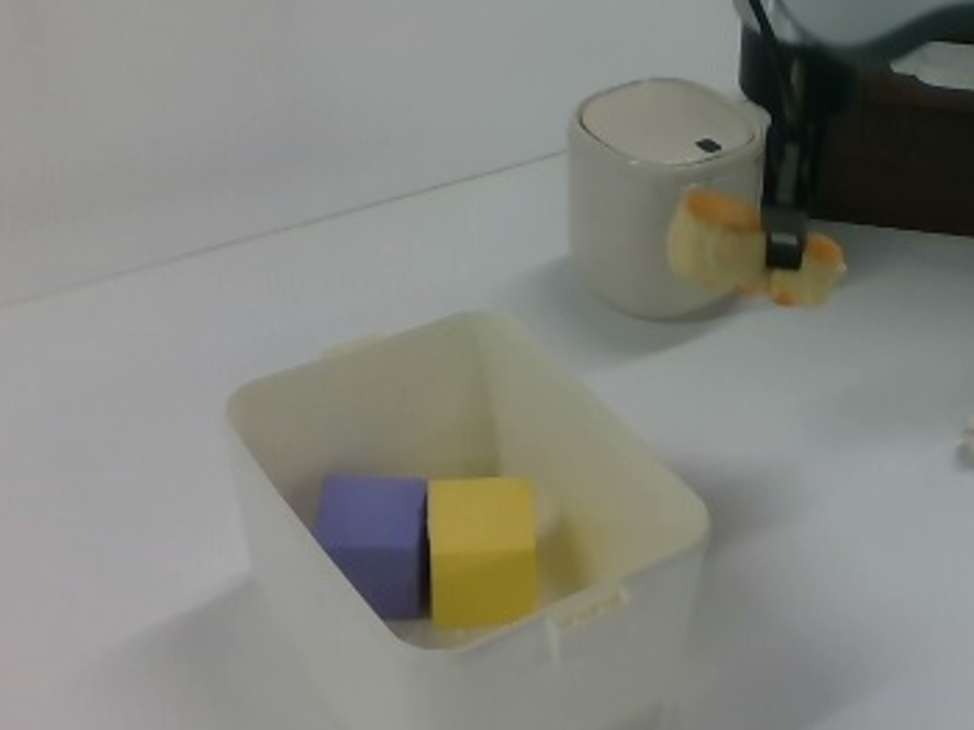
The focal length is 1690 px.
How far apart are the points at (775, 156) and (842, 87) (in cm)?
5.6
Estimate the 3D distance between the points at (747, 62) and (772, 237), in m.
0.13
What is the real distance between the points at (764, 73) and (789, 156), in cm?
5.2
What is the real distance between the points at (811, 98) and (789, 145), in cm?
3.5
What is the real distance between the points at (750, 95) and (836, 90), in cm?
5.1
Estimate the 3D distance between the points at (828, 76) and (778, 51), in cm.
3.2
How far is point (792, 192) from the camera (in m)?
0.96
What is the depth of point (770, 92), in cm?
95.2
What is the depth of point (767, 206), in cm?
96.9
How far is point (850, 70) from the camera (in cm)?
94.7
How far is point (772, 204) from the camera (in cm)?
96.4
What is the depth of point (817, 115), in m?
0.95
